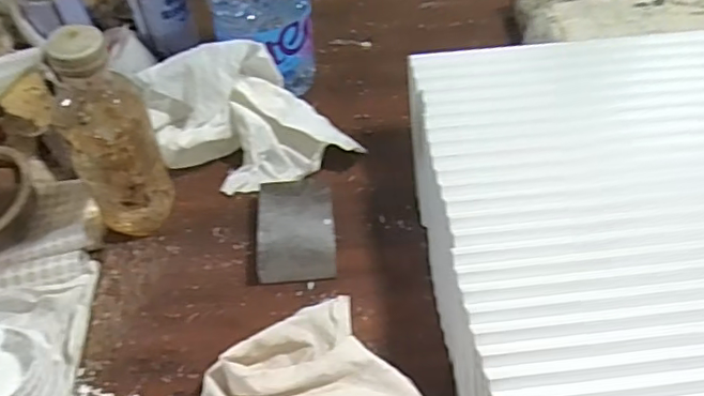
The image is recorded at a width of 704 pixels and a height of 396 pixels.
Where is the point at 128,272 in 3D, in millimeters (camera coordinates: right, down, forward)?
(-204, 68, 566)

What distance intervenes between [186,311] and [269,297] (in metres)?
0.072

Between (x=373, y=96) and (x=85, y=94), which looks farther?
(x=373, y=96)

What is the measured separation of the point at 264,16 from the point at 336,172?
0.568ft

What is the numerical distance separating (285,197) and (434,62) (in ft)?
0.616

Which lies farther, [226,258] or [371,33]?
[371,33]

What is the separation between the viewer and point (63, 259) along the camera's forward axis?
0.563m

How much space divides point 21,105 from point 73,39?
0.254 meters

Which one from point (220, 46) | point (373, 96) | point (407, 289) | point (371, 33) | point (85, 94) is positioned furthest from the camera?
point (371, 33)

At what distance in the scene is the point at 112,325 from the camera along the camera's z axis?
0.534 m

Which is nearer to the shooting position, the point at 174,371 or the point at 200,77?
the point at 174,371

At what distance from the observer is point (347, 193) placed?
61.6 cm

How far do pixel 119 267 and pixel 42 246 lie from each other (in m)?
0.078

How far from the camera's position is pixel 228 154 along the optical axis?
2.119ft

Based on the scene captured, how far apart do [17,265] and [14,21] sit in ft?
1.036

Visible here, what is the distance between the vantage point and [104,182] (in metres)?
0.519

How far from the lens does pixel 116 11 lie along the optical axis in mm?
767

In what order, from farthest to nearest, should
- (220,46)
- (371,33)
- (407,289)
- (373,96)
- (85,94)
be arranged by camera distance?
1. (371,33)
2. (373,96)
3. (220,46)
4. (407,289)
5. (85,94)

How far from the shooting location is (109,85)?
48.9 cm

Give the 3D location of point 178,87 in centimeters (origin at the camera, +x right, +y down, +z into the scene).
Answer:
(-18.3, -11.6, 65.0)

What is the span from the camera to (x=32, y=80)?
673mm

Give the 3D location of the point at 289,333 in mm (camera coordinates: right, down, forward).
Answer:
(-49, 107, 489)

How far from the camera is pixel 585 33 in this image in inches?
24.00
